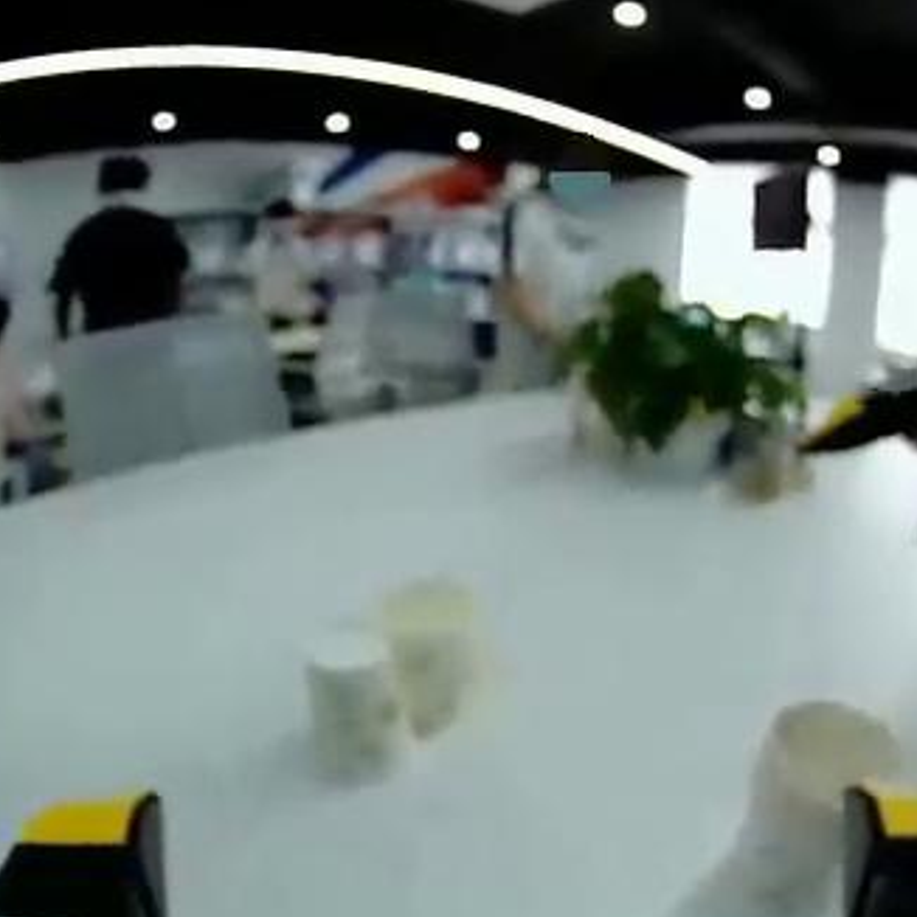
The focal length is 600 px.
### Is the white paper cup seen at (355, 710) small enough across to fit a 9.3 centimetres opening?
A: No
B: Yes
B

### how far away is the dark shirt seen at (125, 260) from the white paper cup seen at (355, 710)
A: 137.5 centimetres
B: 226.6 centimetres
B

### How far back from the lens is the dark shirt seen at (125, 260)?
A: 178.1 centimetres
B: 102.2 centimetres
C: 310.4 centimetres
A

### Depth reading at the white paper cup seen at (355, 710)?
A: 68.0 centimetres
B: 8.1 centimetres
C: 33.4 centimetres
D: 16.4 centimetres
C

